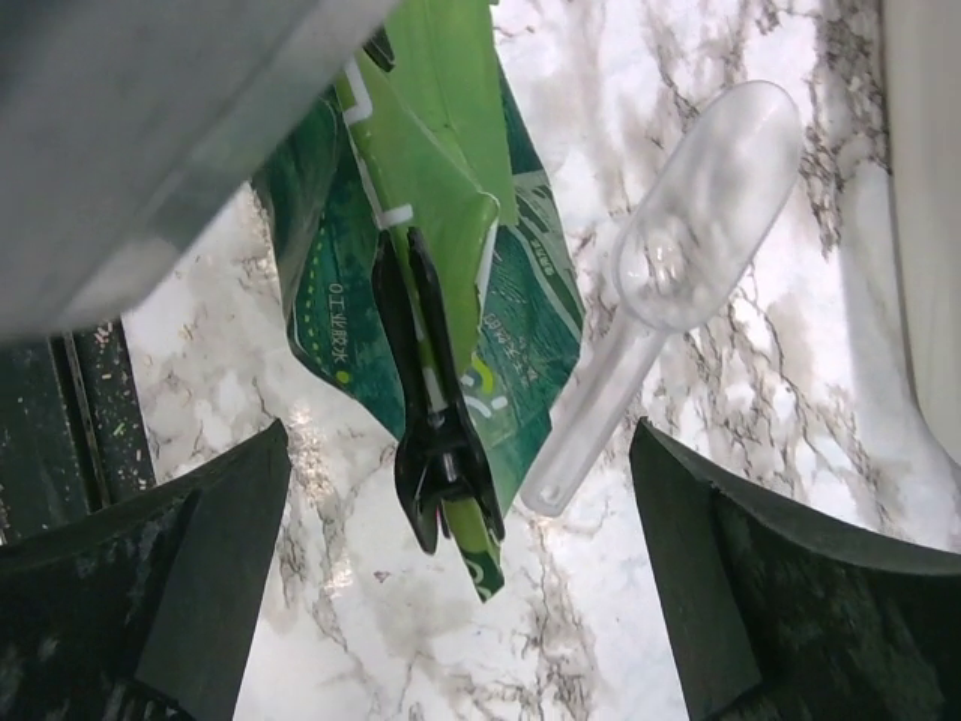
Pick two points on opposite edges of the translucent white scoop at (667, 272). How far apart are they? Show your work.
Actual span ~ 25.3 cm
Edge pixels: (520, 493), (787, 95)
Span in pixels = sqrt((787 - 520)**2 + (493 - 95)**2) = 479 px
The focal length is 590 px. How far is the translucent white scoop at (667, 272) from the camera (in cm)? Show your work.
Distance from the camera = focal length * actual span / span in pixels = 590 * 25.3 / 479 = 31.2 cm
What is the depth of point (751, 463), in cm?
33.3
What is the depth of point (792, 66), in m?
0.309
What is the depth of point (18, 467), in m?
0.303
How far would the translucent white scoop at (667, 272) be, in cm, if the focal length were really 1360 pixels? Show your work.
Distance from the camera = focal length * actual span / span in pixels = 1360 * 25.3 / 479 = 71.8 cm
